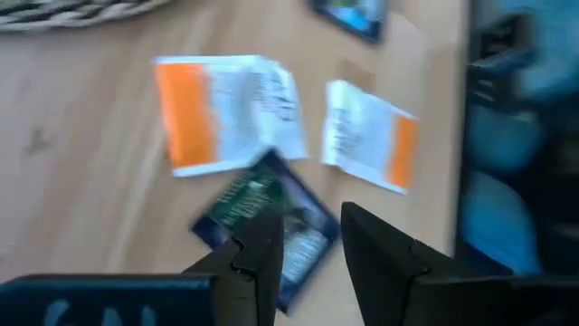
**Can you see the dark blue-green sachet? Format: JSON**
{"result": true}

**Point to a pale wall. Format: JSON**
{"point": null}

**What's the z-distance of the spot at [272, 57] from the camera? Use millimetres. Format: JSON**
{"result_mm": 191}

